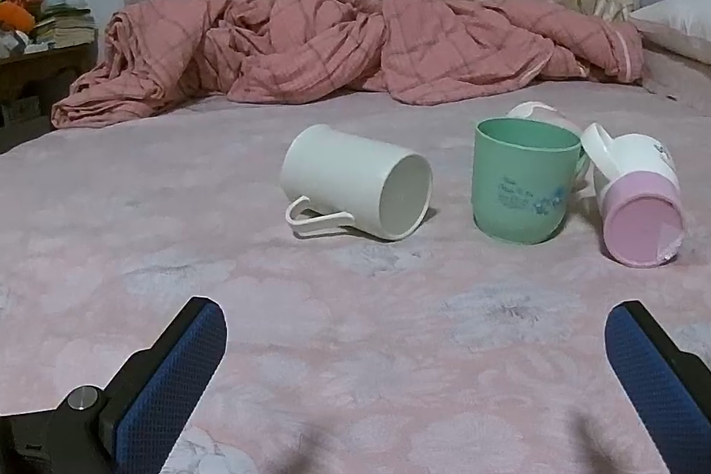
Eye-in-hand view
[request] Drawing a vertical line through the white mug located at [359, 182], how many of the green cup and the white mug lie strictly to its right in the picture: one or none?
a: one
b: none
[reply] a: one
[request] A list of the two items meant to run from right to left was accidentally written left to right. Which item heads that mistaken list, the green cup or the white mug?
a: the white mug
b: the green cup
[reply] a: the white mug
